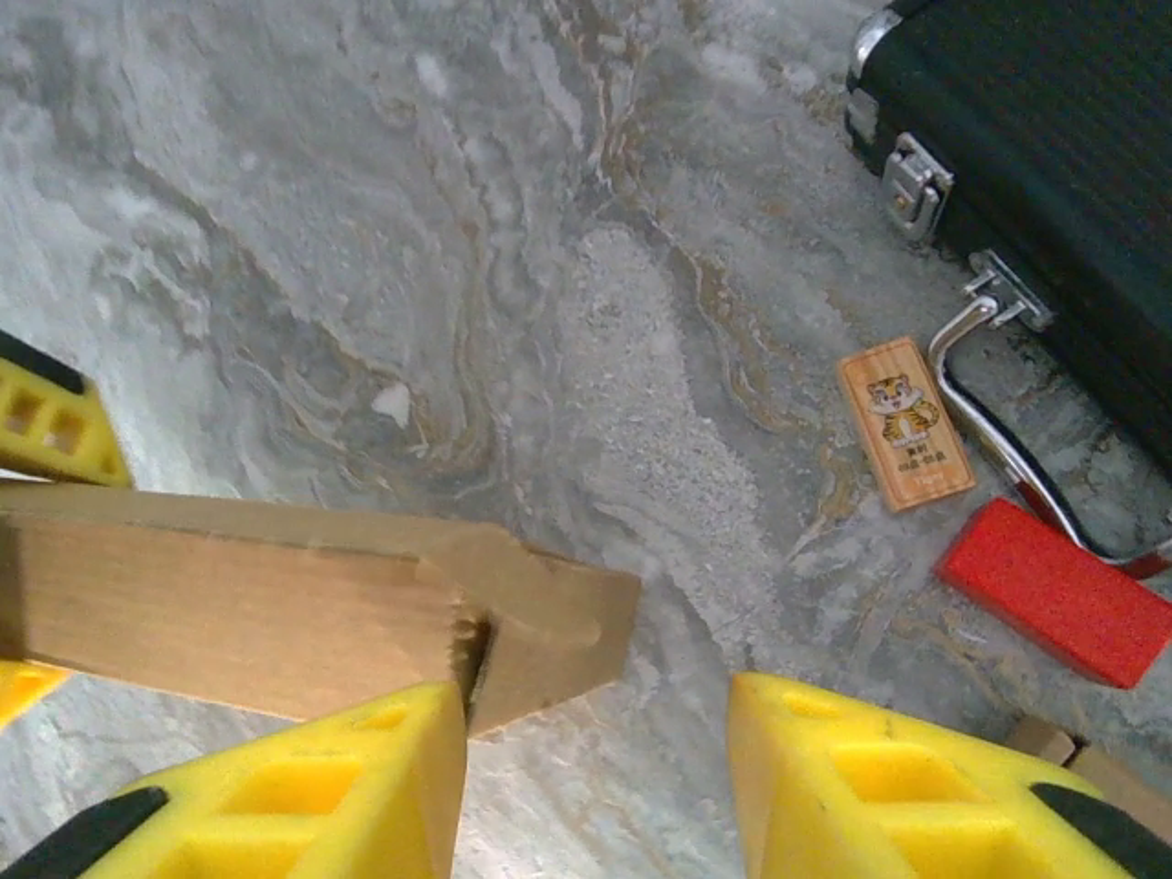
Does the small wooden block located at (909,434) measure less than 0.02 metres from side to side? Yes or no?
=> No.
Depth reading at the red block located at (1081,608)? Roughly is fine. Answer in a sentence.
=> I'd say 0.22 metres.
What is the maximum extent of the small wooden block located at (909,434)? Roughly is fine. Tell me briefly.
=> Roughly 0.06 metres at its longest.
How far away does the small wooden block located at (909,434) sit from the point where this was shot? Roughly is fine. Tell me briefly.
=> Around 0.26 metres.
